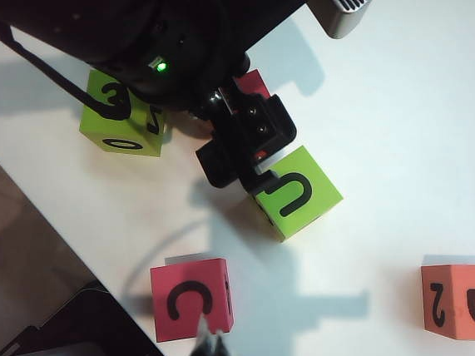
1. Which way would a fan aimed from the lime green cube at column 136, row 135 at the orange block at column 465, row 297 push the air, right or left as seen by the camera?
a. left b. right
b. right
2. To drag the lime green cube at column 136, row 135 away from the orange block at column 465, row 297, should I pull it rightward in the picture?
a. yes b. no
b. no
